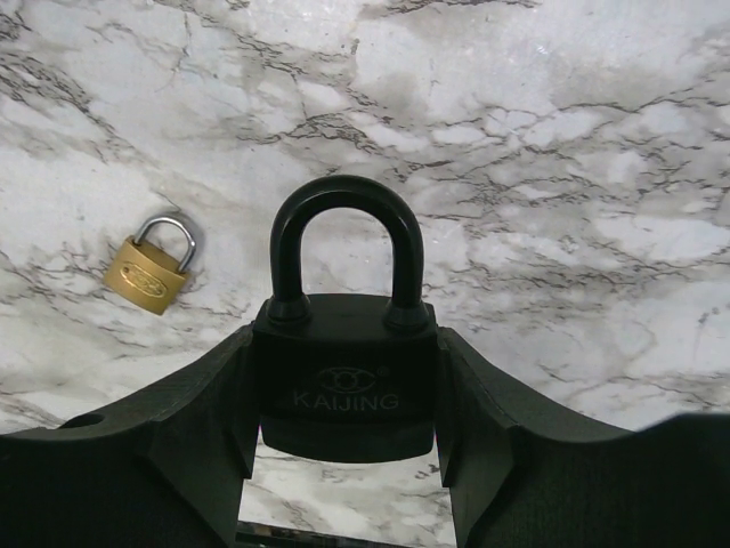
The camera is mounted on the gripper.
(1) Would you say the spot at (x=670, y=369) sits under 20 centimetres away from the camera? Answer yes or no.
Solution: no
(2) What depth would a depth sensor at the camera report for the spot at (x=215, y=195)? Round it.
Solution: 23 centimetres
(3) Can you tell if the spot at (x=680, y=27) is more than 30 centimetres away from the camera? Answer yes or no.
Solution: no
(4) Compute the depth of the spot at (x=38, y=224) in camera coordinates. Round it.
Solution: 24 centimetres
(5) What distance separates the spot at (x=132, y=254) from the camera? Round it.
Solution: 23 centimetres
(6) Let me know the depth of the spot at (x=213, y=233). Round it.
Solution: 24 centimetres
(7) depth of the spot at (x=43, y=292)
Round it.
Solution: 26 centimetres
